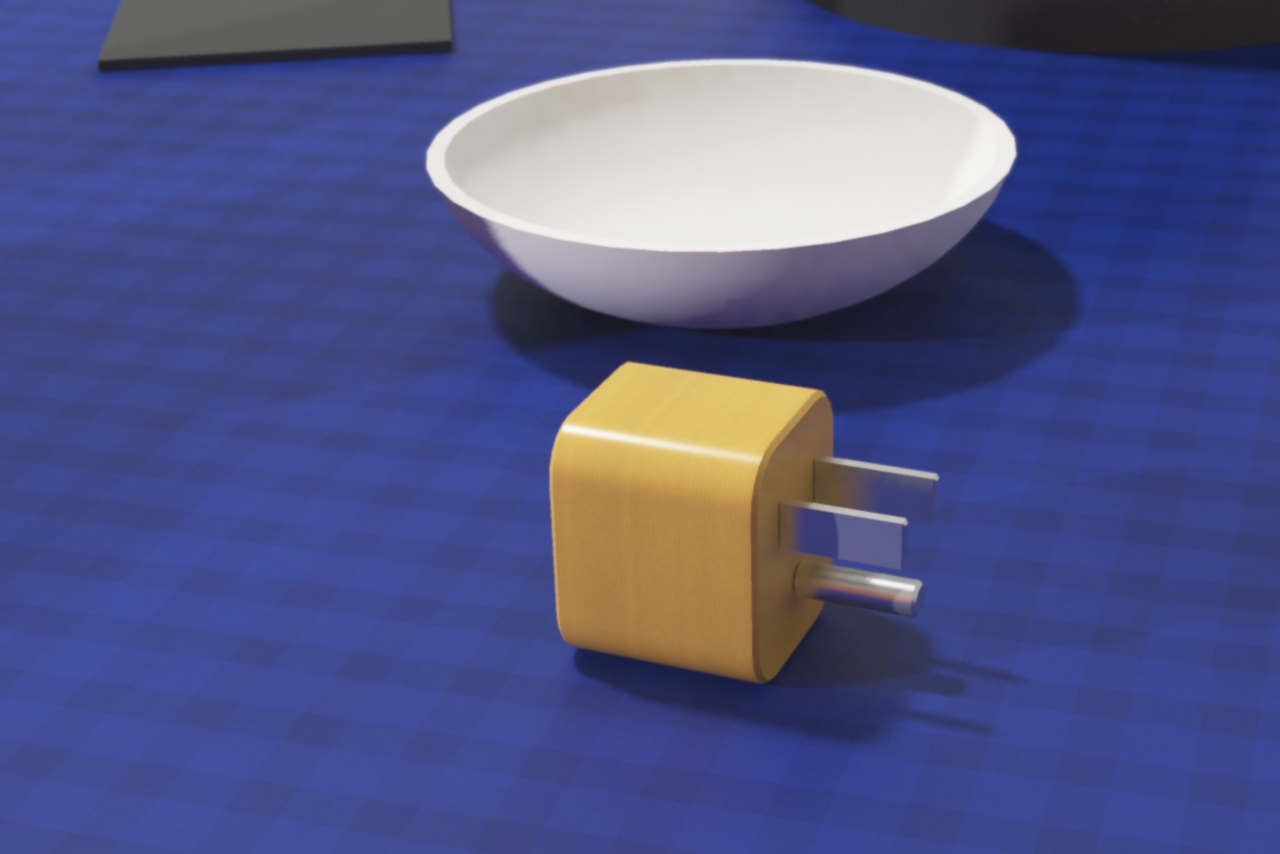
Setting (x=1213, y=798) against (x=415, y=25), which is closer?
(x=1213, y=798)

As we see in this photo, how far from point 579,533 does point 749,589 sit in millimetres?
23

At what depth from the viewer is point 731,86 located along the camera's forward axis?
1.496ft

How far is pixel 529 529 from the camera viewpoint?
0.339 meters

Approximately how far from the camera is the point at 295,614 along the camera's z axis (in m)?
0.319

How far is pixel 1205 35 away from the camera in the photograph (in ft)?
1.765

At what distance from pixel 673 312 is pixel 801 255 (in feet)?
0.083

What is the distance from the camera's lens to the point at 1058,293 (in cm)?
41.2

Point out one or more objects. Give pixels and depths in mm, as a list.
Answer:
- charger (719, 522): 286 mm

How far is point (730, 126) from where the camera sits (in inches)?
17.92

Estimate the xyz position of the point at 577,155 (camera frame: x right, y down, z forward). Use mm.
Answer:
(-12, -51, 447)

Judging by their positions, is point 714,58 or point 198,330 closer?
point 198,330

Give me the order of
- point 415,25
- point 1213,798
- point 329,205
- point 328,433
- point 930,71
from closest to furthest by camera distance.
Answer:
point 1213,798 → point 328,433 → point 329,205 → point 930,71 → point 415,25

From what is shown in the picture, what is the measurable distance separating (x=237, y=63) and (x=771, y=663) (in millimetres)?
302

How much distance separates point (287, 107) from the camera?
522 millimetres

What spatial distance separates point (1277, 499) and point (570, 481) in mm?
111

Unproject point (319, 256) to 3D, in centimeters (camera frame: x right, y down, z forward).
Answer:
(-5.9, -3.2, 43.9)

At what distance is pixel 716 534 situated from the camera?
287 millimetres
